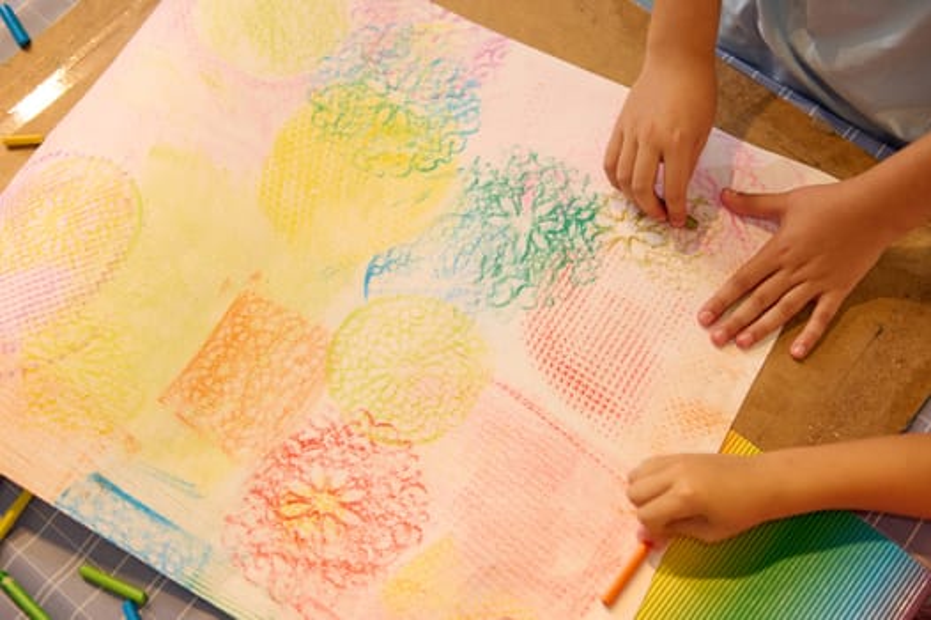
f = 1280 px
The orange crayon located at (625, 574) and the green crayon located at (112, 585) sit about 365 millimeters from each other.
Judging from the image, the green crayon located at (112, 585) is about 53 millimeters long.
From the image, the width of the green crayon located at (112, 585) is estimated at 11 millimeters.
